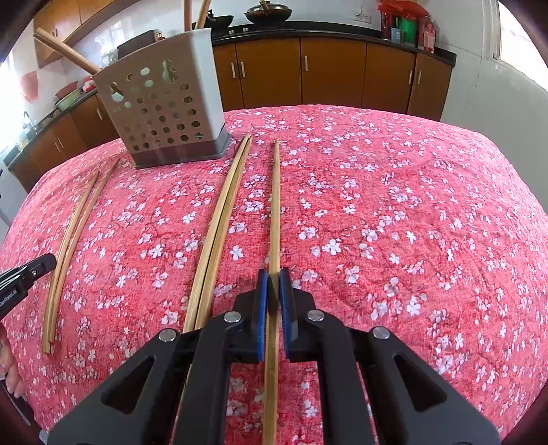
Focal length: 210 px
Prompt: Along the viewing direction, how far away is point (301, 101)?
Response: 122.6 cm

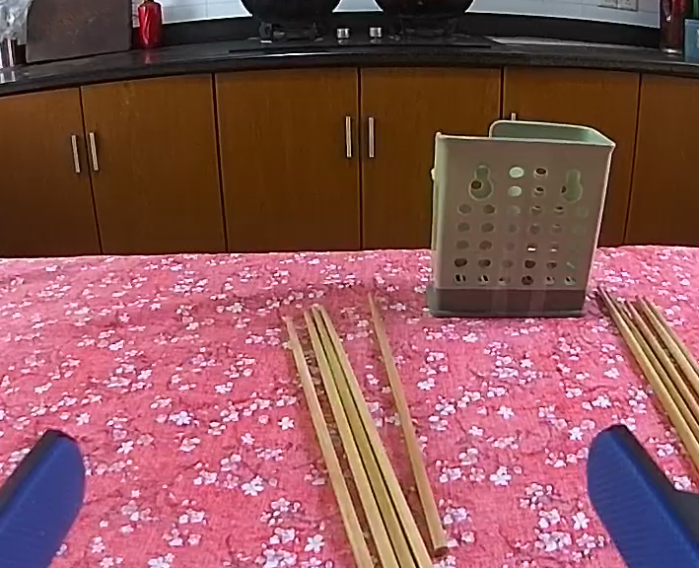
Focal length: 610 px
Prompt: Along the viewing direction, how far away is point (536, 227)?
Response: 44.5 cm

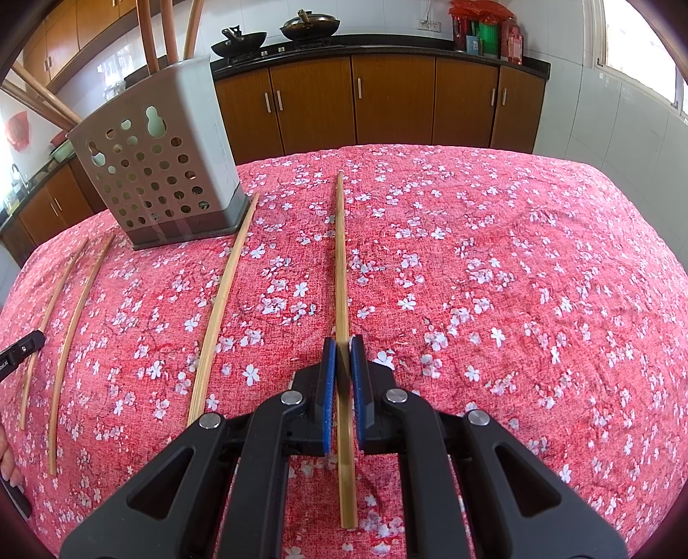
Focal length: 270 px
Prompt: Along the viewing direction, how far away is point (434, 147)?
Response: 29.6 cm

